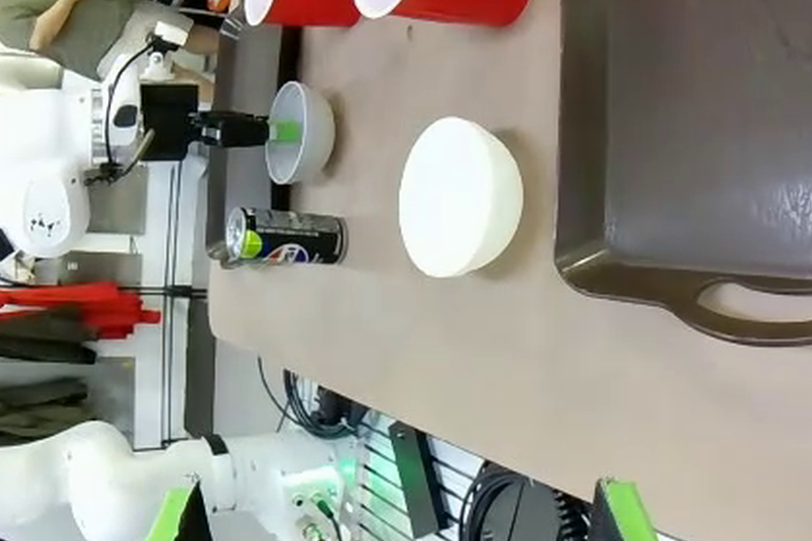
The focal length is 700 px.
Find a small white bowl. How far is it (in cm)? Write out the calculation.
Location: (299, 159)
Opposite edges: (300, 84), (300, 181)
Size in the image = 181 - 84 = 97 px
True size ≈ 10.7 cm
Depth = focal length · true size / size in the image = 700 · 10.7 / 97 = 77.2 cm
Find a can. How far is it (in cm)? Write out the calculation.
Location: (260, 237)
Opposite edges: (284, 263), (287, 213)
Size in the image = √((287 - 284)² + (263 - 213)²) = 50 px
True size ≈ 5.1 cm
Depth = focal length · true size / size in the image = 700 · 5.1 / 50 = 71.4 cm
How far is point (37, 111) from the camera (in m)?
0.638
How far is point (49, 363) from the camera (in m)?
3.610
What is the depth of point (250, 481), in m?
0.962
